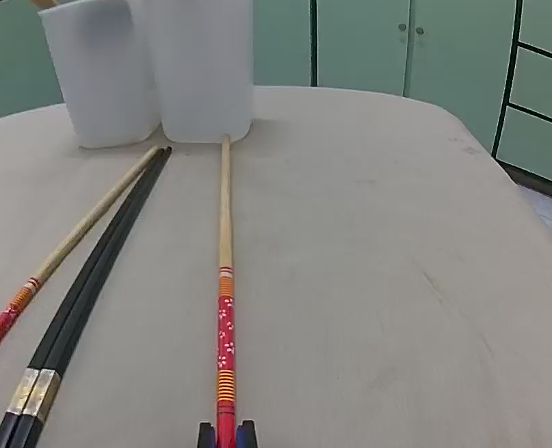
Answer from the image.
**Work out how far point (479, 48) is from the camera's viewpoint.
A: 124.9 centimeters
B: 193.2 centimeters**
A

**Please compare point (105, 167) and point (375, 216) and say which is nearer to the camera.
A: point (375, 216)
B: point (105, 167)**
A

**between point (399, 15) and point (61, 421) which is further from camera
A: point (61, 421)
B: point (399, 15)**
B

